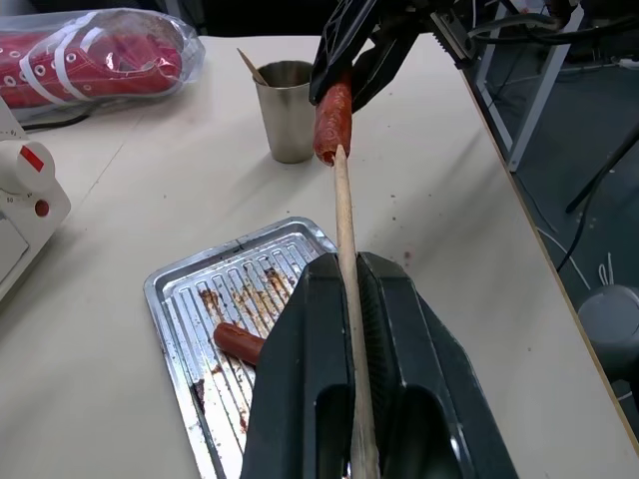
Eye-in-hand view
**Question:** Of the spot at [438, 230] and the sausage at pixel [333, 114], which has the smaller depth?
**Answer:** The sausage at pixel [333, 114]

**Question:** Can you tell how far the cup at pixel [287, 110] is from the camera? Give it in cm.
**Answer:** Approximately 36.5 cm

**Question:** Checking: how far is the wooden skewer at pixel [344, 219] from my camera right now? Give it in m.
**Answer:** Approximately 0.110 m

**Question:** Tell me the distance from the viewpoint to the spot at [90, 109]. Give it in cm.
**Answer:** Approximately 49.9 cm

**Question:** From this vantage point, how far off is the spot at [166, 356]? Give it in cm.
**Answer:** Approximately 24.6 cm

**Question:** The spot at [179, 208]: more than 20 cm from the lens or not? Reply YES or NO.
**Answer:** YES

